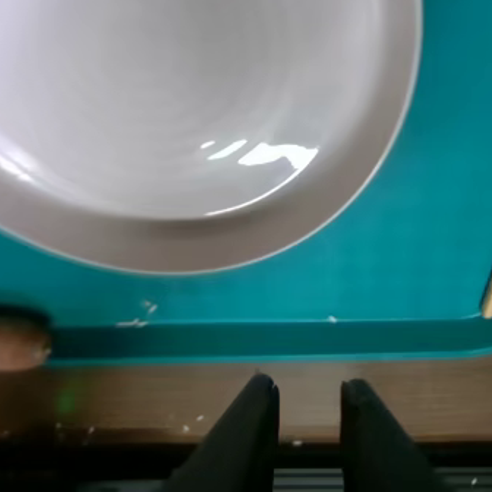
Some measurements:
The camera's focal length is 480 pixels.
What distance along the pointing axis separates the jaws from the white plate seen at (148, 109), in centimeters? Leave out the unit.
11.1
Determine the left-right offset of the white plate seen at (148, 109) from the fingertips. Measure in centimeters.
left 6.1
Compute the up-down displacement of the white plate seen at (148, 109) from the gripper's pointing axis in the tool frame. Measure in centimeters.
up 3.4
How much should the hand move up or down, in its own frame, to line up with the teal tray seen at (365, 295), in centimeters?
down 6.7
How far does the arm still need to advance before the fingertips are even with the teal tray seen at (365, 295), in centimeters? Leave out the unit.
13.7
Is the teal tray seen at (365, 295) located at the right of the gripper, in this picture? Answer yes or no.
yes
